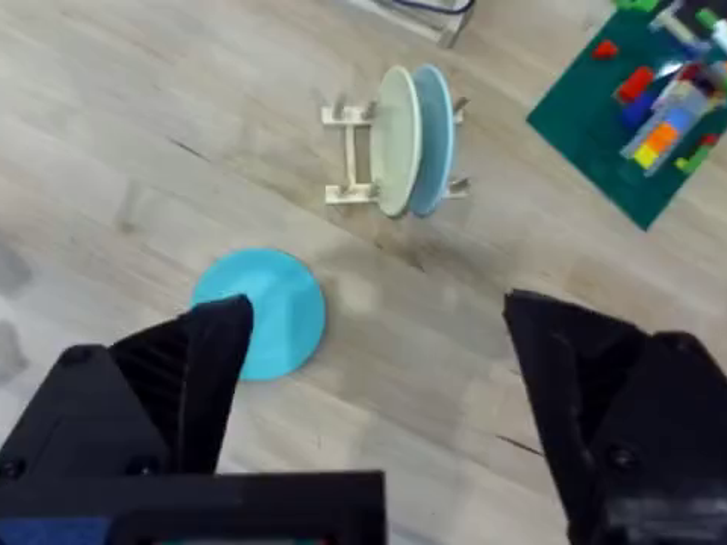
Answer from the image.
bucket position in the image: Can't see any bucket
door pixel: No door in this image
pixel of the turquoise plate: (264, 309)
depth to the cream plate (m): 0.44
